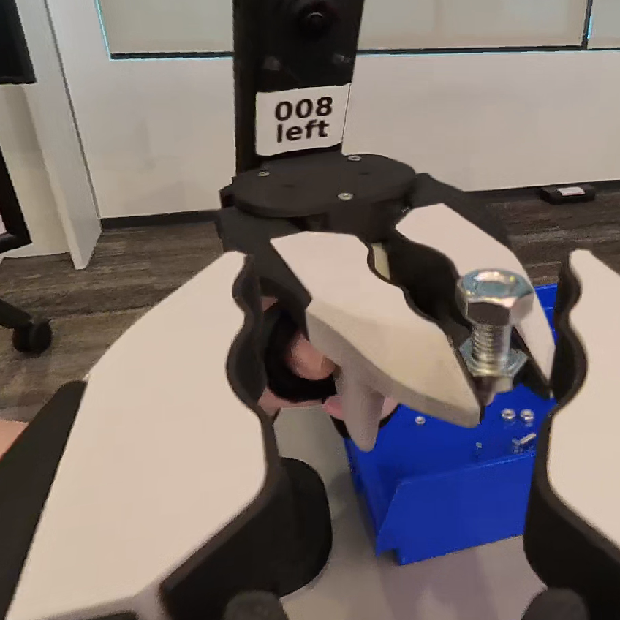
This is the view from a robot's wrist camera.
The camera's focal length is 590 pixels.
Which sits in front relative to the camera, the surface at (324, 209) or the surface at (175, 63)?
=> surface at (324, 209)
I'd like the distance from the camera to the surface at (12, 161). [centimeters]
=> 263.0
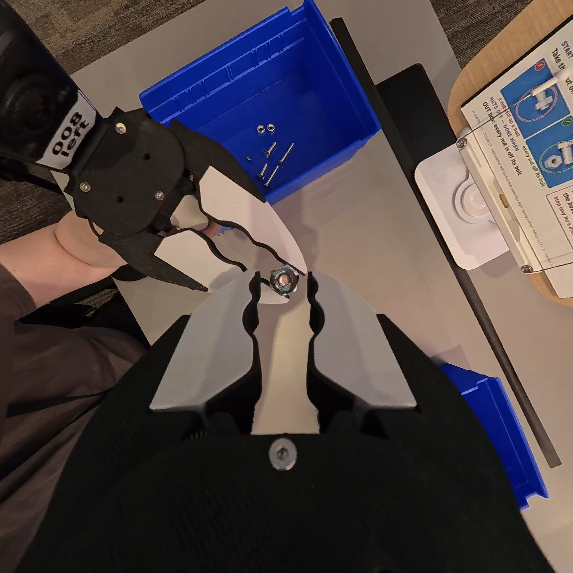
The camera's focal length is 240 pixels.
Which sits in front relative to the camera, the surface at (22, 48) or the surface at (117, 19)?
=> surface at (22, 48)
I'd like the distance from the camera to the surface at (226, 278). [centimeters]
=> 15.9
